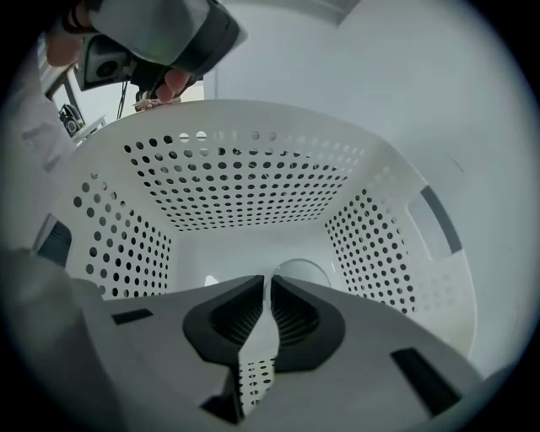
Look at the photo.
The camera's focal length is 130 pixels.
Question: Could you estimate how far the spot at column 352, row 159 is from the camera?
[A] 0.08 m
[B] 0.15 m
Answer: B

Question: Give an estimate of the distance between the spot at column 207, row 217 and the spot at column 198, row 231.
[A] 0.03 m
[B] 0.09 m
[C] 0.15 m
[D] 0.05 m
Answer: D

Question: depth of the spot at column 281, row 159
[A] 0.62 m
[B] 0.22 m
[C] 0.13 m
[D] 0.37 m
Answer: C

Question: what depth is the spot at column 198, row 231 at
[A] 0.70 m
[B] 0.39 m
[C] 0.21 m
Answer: C

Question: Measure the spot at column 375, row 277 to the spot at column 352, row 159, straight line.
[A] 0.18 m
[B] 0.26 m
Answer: A

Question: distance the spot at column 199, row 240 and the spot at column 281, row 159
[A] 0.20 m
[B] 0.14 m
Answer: A

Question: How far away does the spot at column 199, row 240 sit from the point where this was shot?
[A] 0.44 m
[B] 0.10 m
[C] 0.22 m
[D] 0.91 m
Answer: C

